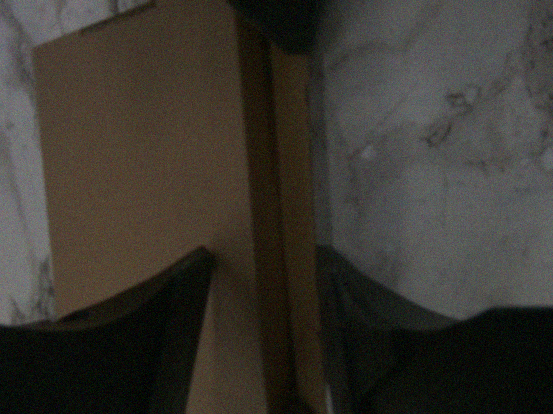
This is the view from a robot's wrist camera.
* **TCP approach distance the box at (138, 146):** 47 mm
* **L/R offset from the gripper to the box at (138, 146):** Left: 60 mm
